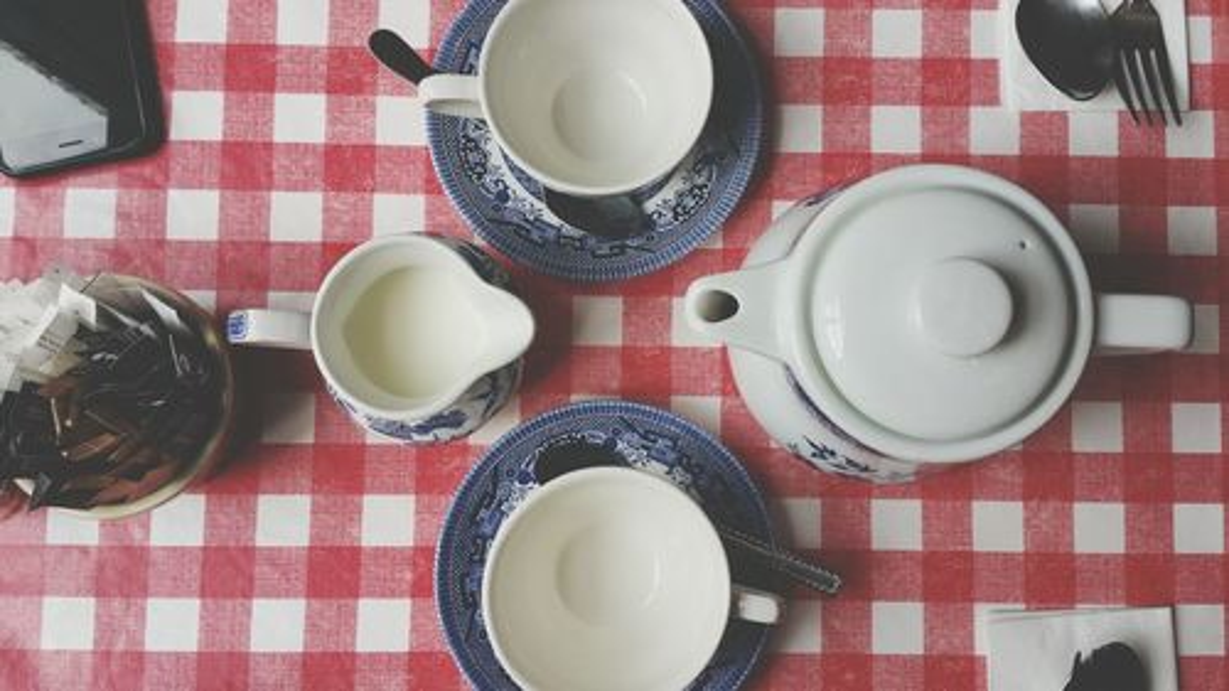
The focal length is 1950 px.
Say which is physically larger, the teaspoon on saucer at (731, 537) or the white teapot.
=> The white teapot, by longest dimension.
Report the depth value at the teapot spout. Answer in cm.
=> Approximately 77.3cm.
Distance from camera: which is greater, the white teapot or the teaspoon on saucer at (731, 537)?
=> I'd go with the teaspoon on saucer.
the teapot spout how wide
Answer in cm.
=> 3.2cm or so.
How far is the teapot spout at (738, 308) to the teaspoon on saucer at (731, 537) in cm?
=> Somewhere around 13.3cm.
